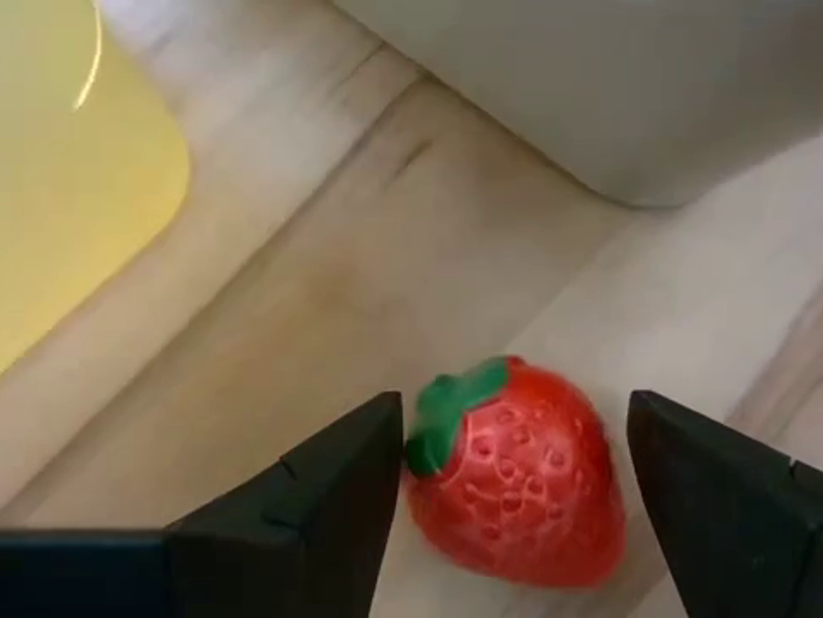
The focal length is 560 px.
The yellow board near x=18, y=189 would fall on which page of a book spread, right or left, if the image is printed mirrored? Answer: right
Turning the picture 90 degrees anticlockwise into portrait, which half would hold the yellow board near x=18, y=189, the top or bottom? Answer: bottom
